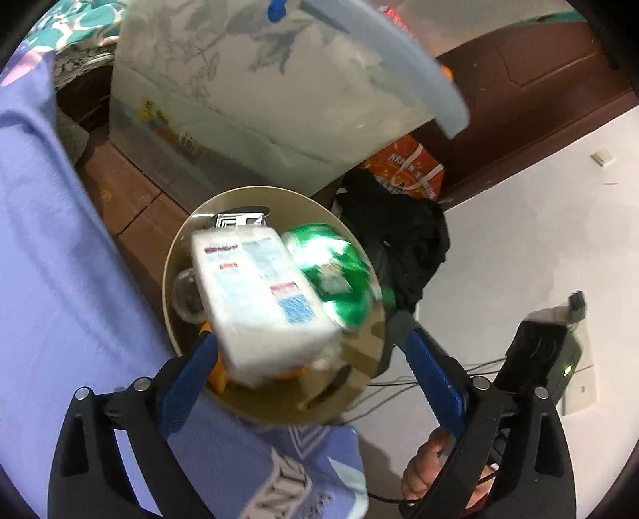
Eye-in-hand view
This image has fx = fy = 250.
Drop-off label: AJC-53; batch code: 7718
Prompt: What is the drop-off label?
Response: The drop-off label is AJC-53.

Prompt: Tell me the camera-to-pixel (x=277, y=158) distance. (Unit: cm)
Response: 23.6

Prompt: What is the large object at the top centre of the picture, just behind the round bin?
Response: It is a translucent plastic storage box.

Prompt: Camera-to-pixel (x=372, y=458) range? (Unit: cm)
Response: 56.0

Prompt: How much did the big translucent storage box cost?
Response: The photo doesn't show what the box cost, so I can't tell.

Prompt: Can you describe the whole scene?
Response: A round tan bin holding a white package, a shiny green item and other things stands on a brown tiled floor, seen from above between two black gripper fingers with blue pads. Blue-purple fabric covers the left side, a translucent plastic box is behind the bin, and a black cloth and an orange packet lie near it. On the right, a hand is visible near a white wall with cables and a black device plugged in.

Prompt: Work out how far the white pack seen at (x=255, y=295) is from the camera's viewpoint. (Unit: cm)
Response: 12.9

